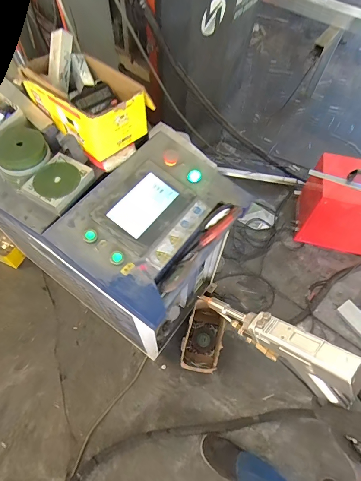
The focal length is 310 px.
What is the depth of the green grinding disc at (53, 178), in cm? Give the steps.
Edge pixels: (32, 180), (80, 180)
Real span: about 10.6 cm
Span in the image = 80 - 32 = 48 px
Depth = focal length * real span / span in the image = 310 * 10.6 / 48 = 68.5 cm
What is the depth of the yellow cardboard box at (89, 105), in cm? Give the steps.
Edge pixels: (37, 57), (135, 142)
Real span: about 31.6 cm
Span in the image = sqrt((135 - 37)^2 + (142 - 57)^2) = 130 px
Depth = focal length * real span / span in the image = 310 * 31.6 / 130 = 75.4 cm
